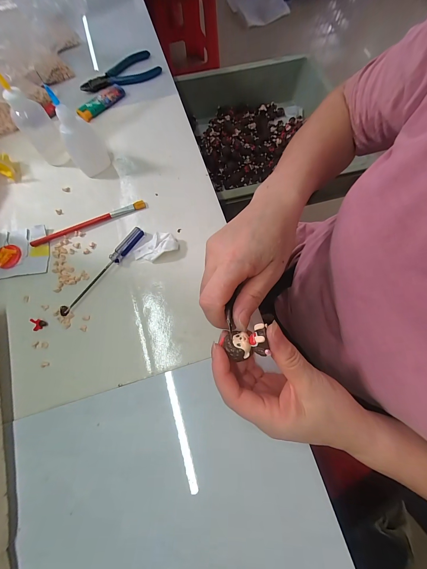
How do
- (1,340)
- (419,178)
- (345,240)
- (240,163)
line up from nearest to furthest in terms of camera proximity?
1. (419,178)
2. (345,240)
3. (1,340)
4. (240,163)

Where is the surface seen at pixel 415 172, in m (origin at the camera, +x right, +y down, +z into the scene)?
(0.141, -0.078, 0.169)

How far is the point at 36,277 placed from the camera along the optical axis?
0.947 feet

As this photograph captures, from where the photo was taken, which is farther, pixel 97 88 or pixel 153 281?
pixel 97 88

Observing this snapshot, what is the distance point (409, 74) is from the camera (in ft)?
0.660

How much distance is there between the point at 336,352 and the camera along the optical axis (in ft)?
0.919

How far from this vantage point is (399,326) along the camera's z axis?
18.4cm

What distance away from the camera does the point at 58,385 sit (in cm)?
25.3

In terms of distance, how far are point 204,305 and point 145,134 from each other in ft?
1.010

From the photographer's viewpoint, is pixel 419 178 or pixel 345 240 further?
pixel 345 240

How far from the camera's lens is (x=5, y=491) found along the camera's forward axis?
0.710ft

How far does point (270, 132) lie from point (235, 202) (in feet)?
1.085

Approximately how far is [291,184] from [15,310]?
1.084 feet

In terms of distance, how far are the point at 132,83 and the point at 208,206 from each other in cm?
26.4

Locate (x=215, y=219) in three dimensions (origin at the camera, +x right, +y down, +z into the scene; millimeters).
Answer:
(3, -85, 313)

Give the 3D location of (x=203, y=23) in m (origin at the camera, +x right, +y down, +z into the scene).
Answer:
(-0.046, -1.186, 1.101)

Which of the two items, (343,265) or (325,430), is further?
(343,265)

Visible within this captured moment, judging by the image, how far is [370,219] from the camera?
0.638 ft

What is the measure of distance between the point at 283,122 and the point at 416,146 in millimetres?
678

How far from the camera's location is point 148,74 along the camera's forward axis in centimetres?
38.7

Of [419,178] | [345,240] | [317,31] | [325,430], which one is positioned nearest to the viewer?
[419,178]

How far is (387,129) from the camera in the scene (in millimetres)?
246

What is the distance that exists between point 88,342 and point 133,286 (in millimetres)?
79
